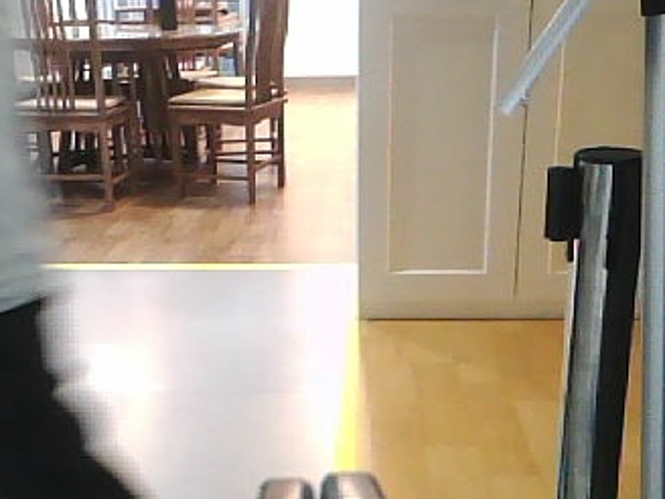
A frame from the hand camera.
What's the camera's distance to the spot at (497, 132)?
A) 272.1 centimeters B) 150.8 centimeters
A)

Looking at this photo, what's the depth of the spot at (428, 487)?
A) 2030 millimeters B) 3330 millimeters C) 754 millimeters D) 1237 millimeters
A)

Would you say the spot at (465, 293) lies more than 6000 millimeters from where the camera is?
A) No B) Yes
A)

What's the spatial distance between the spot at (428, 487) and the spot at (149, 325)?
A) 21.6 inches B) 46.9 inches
B)

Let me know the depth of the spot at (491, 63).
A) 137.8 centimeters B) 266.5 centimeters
B)

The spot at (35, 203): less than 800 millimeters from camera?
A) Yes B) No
B)

